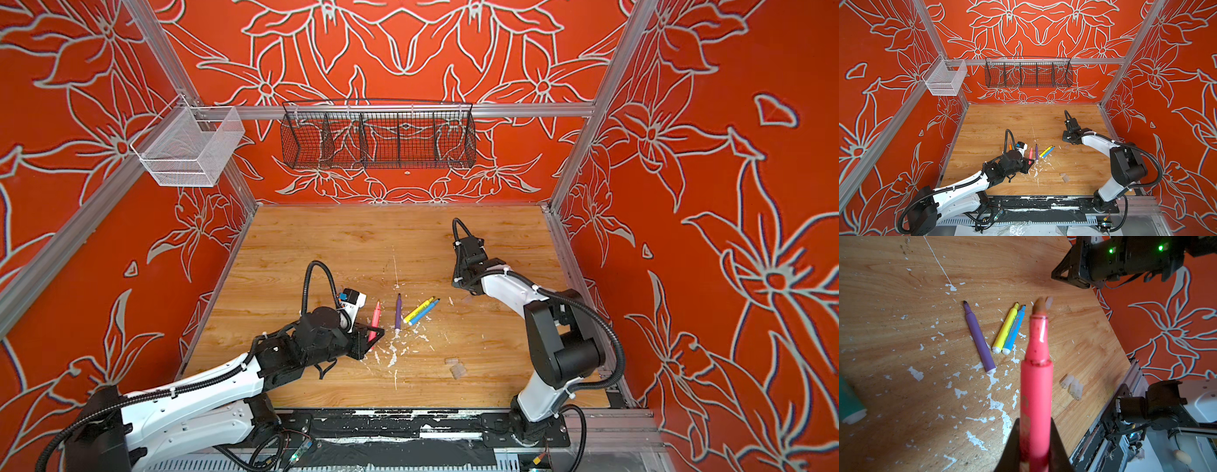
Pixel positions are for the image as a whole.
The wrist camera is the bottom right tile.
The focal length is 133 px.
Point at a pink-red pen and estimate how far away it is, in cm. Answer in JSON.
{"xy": [1036, 391], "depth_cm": 5.6}
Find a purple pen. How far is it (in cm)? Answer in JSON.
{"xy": [980, 340], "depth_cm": 21.1}
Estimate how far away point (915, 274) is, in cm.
20.0
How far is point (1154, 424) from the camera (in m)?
0.303
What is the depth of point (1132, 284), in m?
0.535
